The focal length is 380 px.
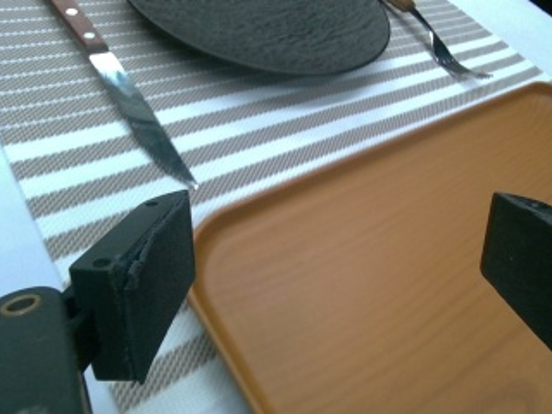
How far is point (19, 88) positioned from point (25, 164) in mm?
55

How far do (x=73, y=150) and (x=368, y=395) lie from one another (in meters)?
0.179

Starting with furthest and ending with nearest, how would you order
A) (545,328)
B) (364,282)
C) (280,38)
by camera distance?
(280,38)
(364,282)
(545,328)

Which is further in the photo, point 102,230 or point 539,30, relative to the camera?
point 539,30

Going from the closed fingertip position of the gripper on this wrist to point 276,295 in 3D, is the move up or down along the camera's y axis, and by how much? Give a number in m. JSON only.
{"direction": "down", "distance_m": 0.037}

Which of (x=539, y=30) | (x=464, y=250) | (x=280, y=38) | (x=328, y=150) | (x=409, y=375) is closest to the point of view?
(x=409, y=375)

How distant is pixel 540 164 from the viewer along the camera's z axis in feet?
0.875

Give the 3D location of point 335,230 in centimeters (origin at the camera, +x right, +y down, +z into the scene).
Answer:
(3.1, 1.2, 19.2)

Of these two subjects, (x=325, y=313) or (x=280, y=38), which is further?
(x=280, y=38)

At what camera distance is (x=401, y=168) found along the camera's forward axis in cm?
23.0

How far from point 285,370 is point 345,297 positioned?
0.044m

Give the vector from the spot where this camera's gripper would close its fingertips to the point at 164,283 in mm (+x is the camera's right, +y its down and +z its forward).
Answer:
(-41, 15, -29)

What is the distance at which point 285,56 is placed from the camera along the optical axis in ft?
0.851

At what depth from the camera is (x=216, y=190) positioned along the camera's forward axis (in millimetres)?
198

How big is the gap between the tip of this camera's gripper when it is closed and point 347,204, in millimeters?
97

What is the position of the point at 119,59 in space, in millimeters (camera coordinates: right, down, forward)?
(-97, -92, 240)

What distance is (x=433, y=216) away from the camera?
0.698 ft

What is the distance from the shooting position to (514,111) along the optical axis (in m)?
0.302

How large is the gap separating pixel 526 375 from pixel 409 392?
0.209 ft

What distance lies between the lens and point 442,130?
0.259 metres

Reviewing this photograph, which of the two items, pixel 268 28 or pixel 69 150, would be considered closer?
pixel 69 150

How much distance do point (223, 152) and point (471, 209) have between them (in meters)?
0.154

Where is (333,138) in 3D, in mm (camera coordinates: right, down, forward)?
(38, -44, 241)

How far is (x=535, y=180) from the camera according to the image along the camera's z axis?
0.835 ft

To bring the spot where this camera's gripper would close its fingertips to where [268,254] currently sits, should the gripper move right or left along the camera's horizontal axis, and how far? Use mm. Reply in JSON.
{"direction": "left", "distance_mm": 20}

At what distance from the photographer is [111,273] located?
0.216ft
